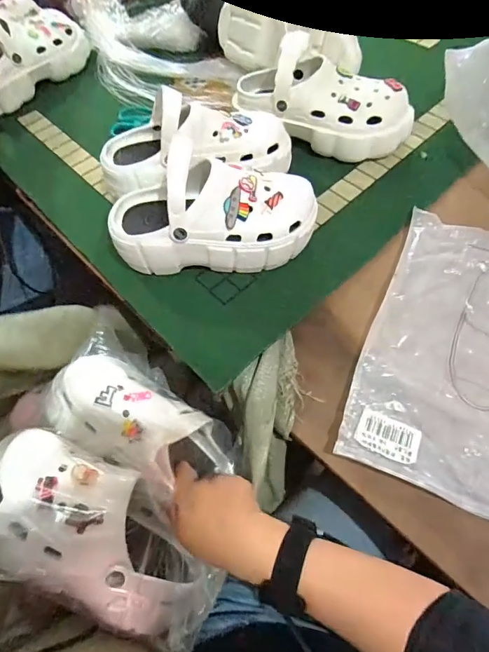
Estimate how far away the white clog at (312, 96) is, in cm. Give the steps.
Edge pixels: (247, 73), (394, 151)
Actual size: about 24.5 cm
Size in pixels = sqrt((394 - 247)^2 + (151 - 73)^2) = 166 px
Focal length: about 410 px
Distance from the camera = focal length * actual size / size in pixels = 410 * 24.5 / 166 = 60.5 cm
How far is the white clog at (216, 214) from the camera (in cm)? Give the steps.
Edge pixels: (109, 212), (318, 212)
Actual size: about 25.1 cm
Size in pixels = 318 - 109 = 209 px
Distance from the camera = focal length * actual size / size in pixels = 410 * 25.1 / 209 = 49.2 cm
